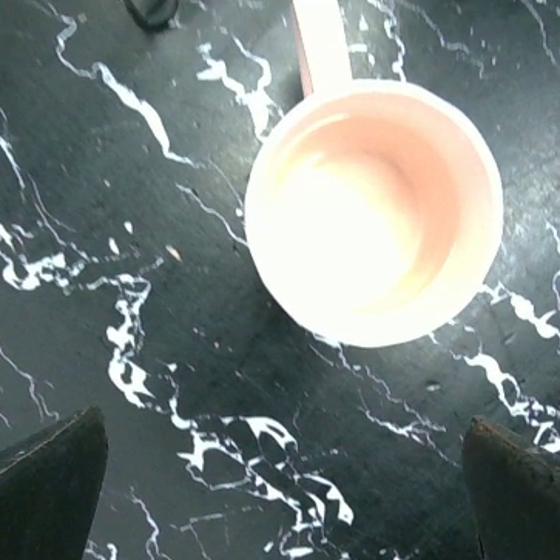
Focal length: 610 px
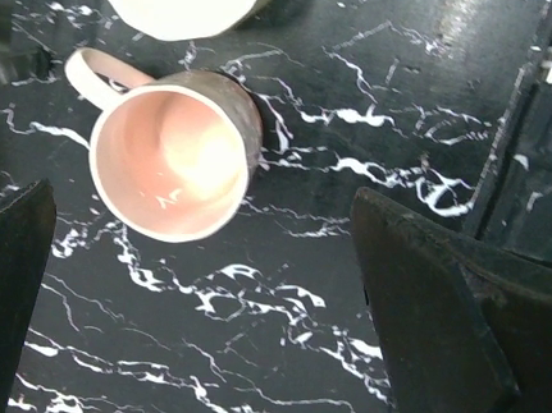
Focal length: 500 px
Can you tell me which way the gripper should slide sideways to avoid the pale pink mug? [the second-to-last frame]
left

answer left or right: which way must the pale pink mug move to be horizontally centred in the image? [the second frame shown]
right

